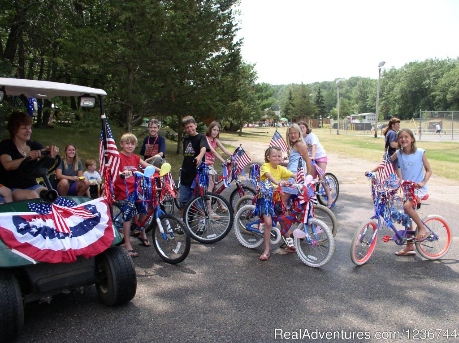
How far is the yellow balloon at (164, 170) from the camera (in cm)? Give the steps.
Edges: (164, 163), (163, 175)
Physical size ≈ 16.8 cm
Size in the image = √((164 − 163)² + (175 − 163)²) = 12 px
Focal length ≈ 360 px
Distance = focal length × physical size ÷ size in the image = 360 × 16.8 ÷ 12 = 504.0 cm
